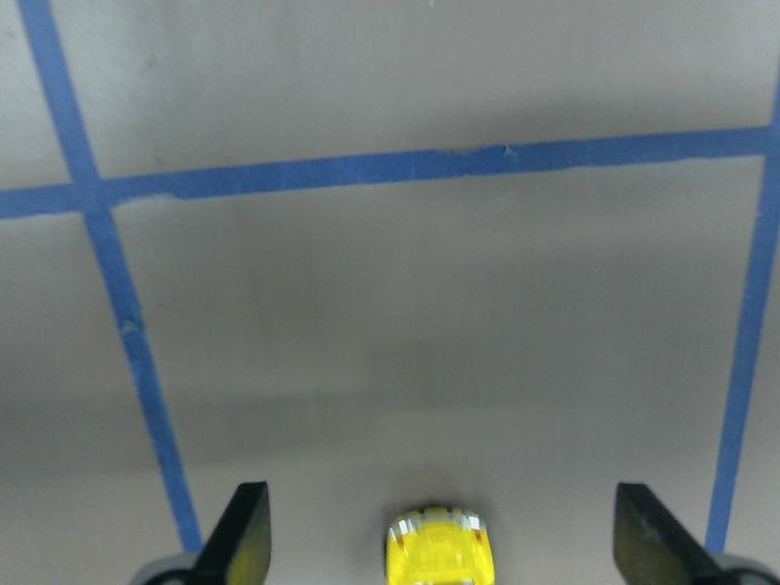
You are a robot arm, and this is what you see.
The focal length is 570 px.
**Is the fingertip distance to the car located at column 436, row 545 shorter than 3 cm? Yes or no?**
No

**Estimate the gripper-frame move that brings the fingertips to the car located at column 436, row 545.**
Right: 0.4 cm, down: 4.8 cm, forward: 5.8 cm

